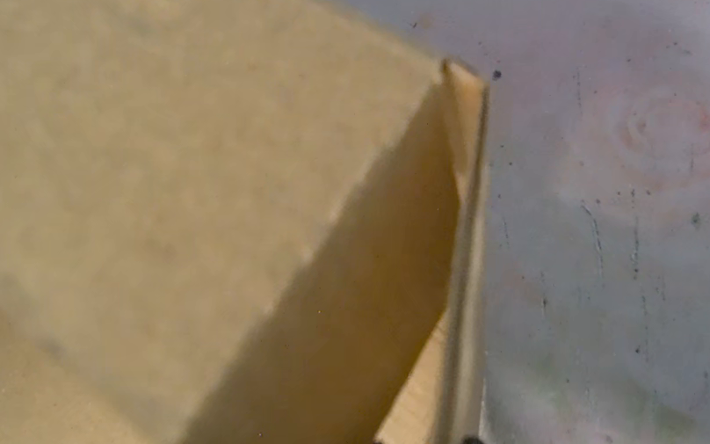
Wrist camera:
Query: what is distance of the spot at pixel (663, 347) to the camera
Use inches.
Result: about 6.7 in
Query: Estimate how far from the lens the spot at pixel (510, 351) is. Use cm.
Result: about 18.3 cm
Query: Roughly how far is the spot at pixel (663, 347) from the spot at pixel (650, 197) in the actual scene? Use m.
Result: about 0.041 m
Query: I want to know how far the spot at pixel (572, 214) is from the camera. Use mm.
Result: about 182 mm
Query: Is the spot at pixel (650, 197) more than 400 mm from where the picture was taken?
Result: nope
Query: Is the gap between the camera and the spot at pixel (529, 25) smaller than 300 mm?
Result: yep
